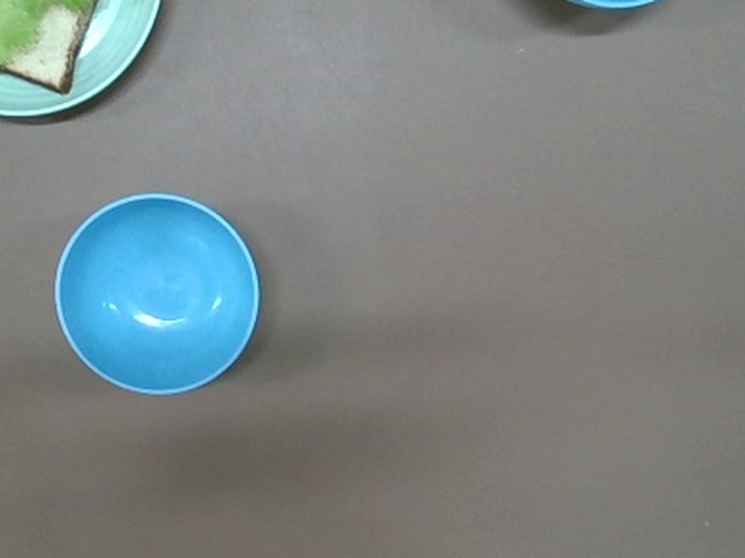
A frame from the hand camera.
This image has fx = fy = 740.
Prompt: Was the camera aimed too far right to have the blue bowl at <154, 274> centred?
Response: yes

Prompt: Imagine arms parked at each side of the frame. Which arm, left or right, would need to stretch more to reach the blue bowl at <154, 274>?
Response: right

